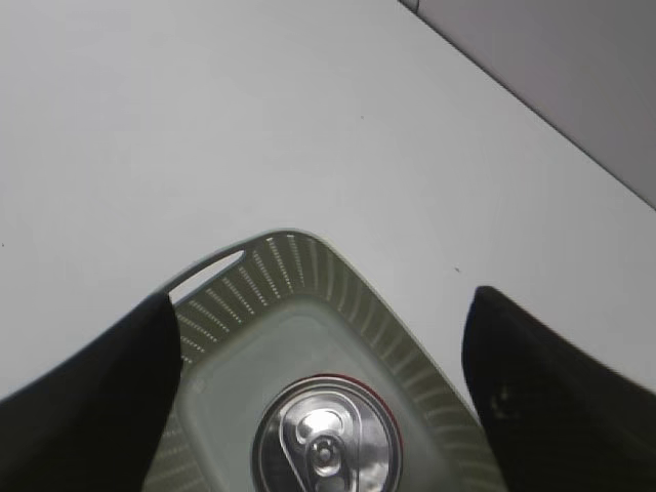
From the camera, how far is the spot at (58, 403)? I need it in centimeters. Just the number.
7.5
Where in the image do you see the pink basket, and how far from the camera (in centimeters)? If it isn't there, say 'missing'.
missing
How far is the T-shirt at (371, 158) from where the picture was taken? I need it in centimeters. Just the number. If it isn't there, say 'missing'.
missing
How far from the camera would you say the spot at (278, 194) is? I need it in centimeters. Just the number.
35.8
Find the basket and give the pixel. If it isn't there, say 'missing'.
(338, 290)
